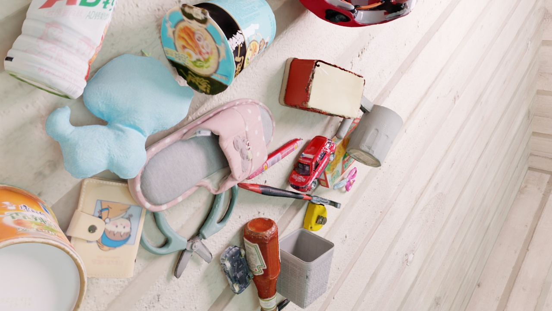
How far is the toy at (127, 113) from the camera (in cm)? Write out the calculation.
Endpoints: (164, 65), (68, 172)
Actual span ≈ 16.1 cm
Span in the image = √((164 − 68)² + (172 − 65)²) = 144 px
Focal length ≈ 400 px
Distance from the camera = focal length × actual span ÷ span in the image = 400 × 16.1 ÷ 144 = 44.7 cm
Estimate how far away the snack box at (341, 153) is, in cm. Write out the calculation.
Endpoints: (352, 121), (332, 186)
Actual span ≈ 14.3 cm
Span in the image = √((352 − 332)² + (186 − 121)²) = 68 px
Distance from the camera = focal length × actual span ÷ span in the image = 400 × 14.3 ÷ 68 = 84.1 cm
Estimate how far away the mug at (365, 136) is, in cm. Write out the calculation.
Endpoints: (382, 106), (355, 159)
Actual span ≈ 12.2 cm
Span in the image = √((382 − 355)² + (159 − 106)²) = 59 px
Distance from the camera = focal length × actual span ÷ span in the image = 400 × 12.2 ÷ 59 = 82.7 cm
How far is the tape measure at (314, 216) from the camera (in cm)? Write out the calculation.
Endpoints: (314, 203), (314, 231)
Actual span ≈ 5.8 cm
Span in the image = 231 − 203 = 28 px
Distance from the camera = focal length × actual span ÷ span in the image = 400 × 5.8 ÷ 28 = 82.9 cm
